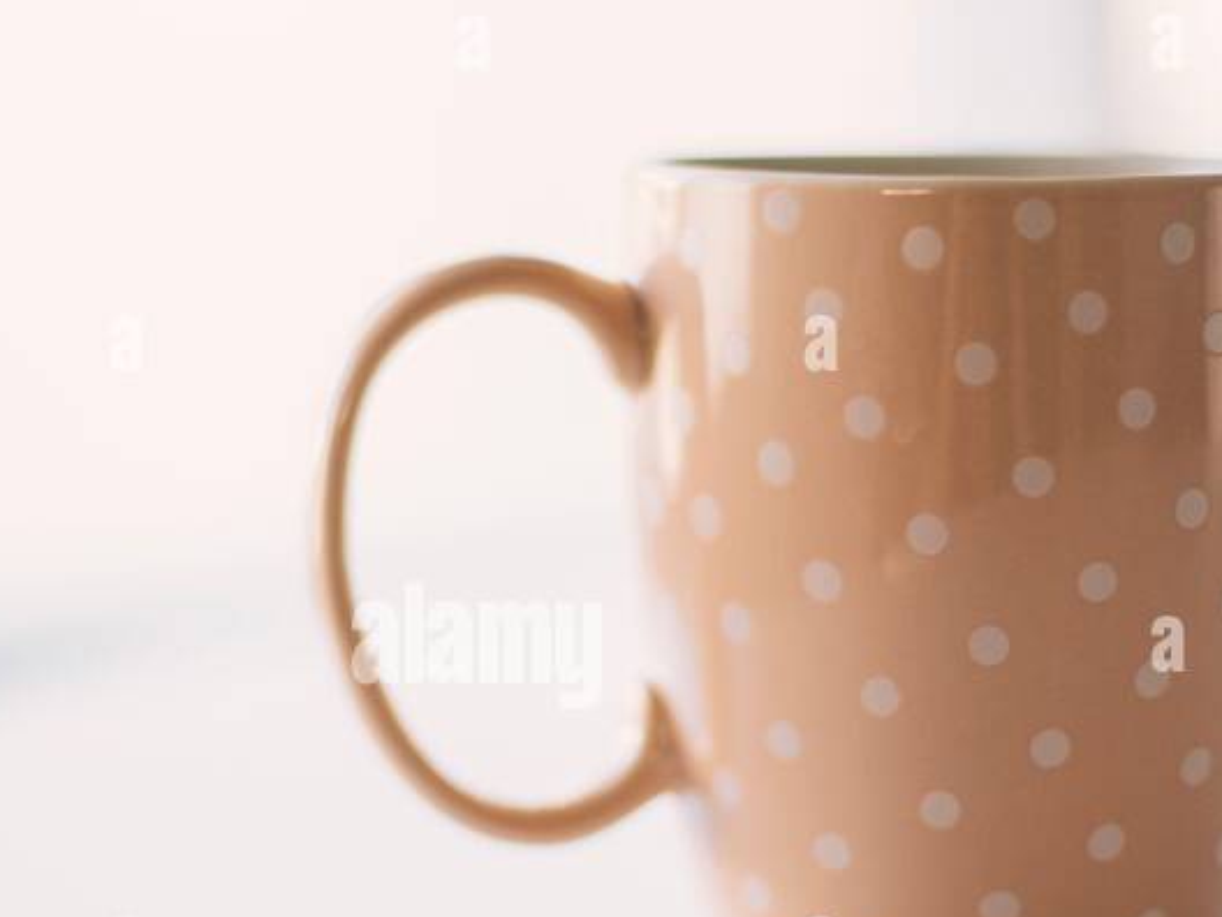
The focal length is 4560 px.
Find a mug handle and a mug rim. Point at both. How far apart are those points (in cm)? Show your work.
Mug handle: pixel (628, 369), depth ~ 56.2 cm
Mug rim: pixel (970, 167), depth ~ 60.7 cm
Gap across the image ~ 5.6 cm
Depth gap = 60.7 - 56.2 = 4.5 cm
Straight-line distance = sqrt(gap across the image**2 + depth gap**2) = sqrt(5.6**2 + 4.5**2) = 7.2 cm
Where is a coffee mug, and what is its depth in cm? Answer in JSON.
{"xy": [954, 575], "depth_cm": 53.2}
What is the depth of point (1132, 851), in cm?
54.2
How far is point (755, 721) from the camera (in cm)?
55.1
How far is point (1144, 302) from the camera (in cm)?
53.0
